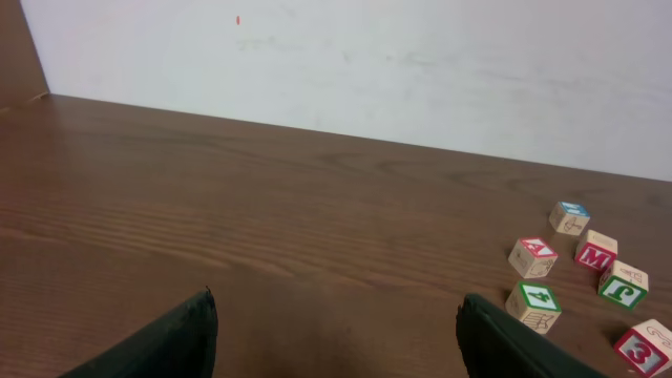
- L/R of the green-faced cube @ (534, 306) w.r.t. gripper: right
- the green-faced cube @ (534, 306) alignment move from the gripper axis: 17 cm to the right; 14 cm down
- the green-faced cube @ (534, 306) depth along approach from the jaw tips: 14 cm
